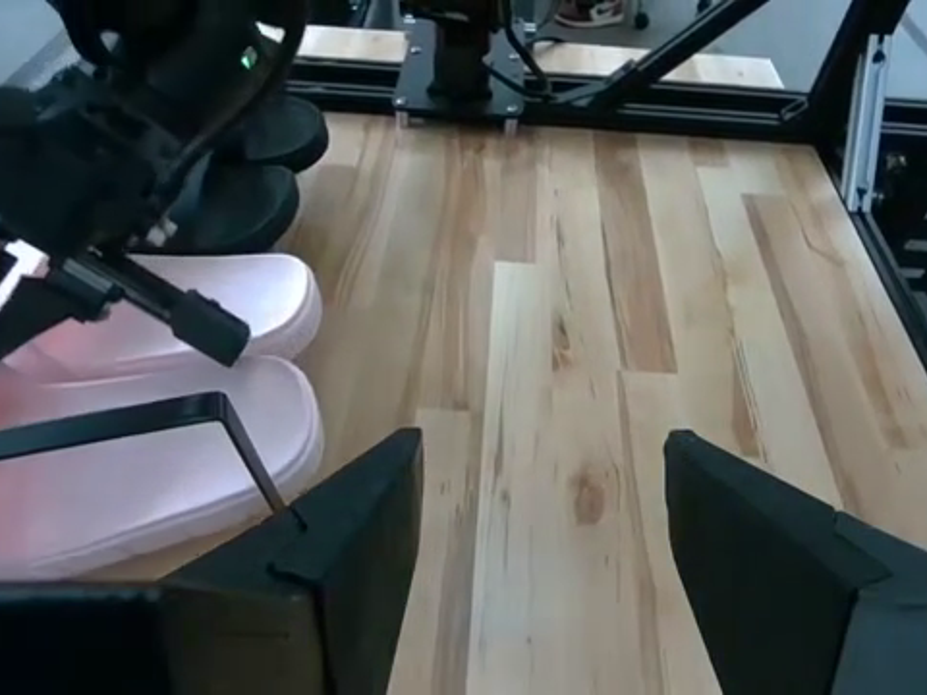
Query: Work out how far left or right the pink slide at pixel (35, 518) is from the claw. Measure in millimeters.
Result: The left/right displacement of the pink slide at pixel (35, 518) relative to the tool tip is 205 mm left.
Query: What is the remaining forward travel for the fingers to reach the pink slide at pixel (35, 518) in millimeters?
Result: The axial distance from the jaws to the pink slide at pixel (35, 518) is 125 mm.
